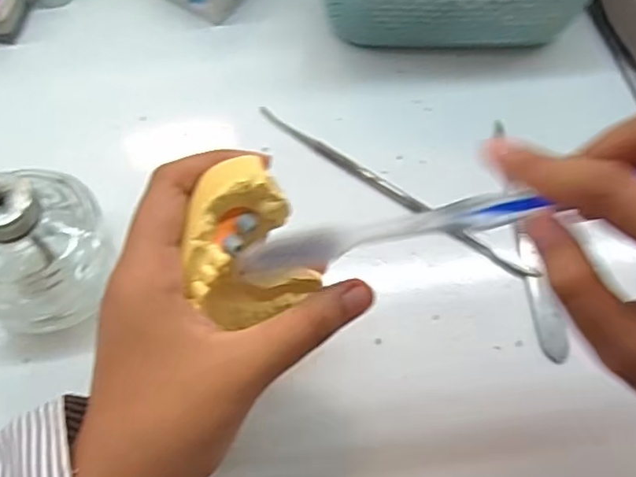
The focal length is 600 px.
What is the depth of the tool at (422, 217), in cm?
32.9
